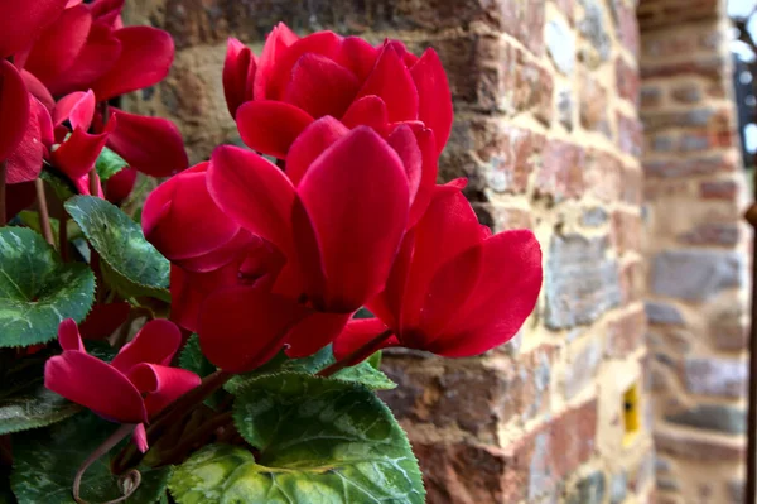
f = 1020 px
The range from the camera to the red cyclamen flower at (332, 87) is 29.6 centimetres.
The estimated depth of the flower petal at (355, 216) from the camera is 25.1 centimetres.
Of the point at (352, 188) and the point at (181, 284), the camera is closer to the point at (352, 188).
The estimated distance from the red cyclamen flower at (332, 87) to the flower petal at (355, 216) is 6.0 centimetres.
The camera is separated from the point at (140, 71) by 35.2 centimetres.
